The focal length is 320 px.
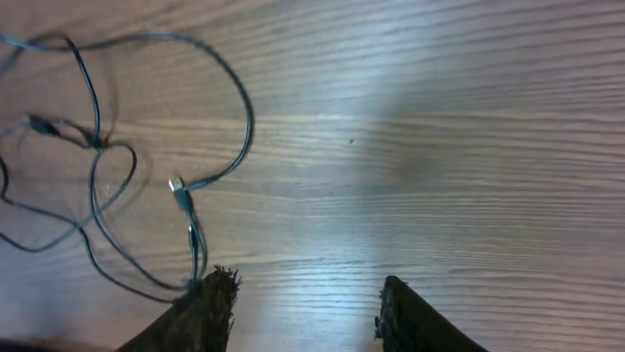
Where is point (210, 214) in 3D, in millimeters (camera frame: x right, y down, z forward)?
(-121, 49, 386)

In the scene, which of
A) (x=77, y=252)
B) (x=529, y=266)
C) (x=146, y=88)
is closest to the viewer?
(x=529, y=266)

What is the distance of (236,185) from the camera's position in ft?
1.208

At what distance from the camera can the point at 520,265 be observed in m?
0.321

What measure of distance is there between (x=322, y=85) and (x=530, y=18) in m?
0.188

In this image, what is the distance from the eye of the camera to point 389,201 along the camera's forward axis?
1.097ft

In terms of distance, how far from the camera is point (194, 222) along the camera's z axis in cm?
39.3

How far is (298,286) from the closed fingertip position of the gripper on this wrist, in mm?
308

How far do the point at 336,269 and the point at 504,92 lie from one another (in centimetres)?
25.0

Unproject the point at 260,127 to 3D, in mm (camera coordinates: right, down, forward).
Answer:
(-53, -51, 344)

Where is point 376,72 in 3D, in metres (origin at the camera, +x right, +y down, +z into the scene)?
(0.064, -0.098, 0.305)

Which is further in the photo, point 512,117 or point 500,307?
point 500,307

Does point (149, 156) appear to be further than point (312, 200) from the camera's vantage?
Yes

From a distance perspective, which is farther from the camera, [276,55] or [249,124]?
[249,124]

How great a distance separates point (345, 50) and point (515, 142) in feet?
0.597

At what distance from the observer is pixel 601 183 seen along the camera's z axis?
0.287 meters

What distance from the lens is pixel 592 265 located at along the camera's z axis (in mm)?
307

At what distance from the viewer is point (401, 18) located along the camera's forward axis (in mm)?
288

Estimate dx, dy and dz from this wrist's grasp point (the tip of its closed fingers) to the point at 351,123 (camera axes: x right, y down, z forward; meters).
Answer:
(0.042, -0.086, 0.227)

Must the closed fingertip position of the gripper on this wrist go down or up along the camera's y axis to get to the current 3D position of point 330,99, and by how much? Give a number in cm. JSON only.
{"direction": "up", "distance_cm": 11.1}

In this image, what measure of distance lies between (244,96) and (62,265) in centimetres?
39.1

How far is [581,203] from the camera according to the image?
0.295 m

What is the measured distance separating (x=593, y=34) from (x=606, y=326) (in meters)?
0.283

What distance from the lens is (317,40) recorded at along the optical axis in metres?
0.308

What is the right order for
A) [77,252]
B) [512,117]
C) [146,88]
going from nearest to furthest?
[512,117] < [146,88] < [77,252]

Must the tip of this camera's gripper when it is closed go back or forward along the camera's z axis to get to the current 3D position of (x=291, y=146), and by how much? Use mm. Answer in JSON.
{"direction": "forward", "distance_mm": 247}

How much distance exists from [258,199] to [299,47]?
0.171 meters
